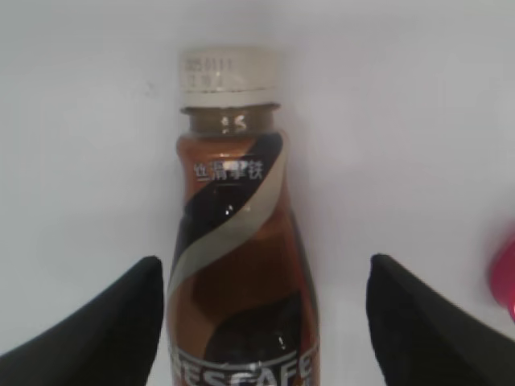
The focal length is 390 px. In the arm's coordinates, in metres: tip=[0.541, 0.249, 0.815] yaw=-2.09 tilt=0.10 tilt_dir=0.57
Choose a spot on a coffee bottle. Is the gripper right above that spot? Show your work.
Coffee bottle: pixel (237, 264)
Going straight down, the gripper lands at: (265, 284)
Gap right in the picture ≈ -0.008 m
Gap up in the picture ≈ 0.007 m
Picture right, in the arm's axes = (cos(yaw), sin(yaw)) = (cos(-2.09), sin(-2.09)) = (-0.496, -0.868)
Picture up, in the arm's axes = (-sin(yaw), cos(yaw)) = (0.868, -0.496)
Move = gap right × picture right + gap up × picture up = -0.008 × (-0.496, -0.868) + 0.007 × (0.868, -0.496) = (0.010, 0.003) m
New position = tip + move = (0.541, 0.249) + (0.010, 0.003) = (0.551, 0.252) m
Distance to move = √(0.010² + 0.003²) = 0.010 m
Lined up (within 0.02 m)? 0.010 < 0.02, so yes
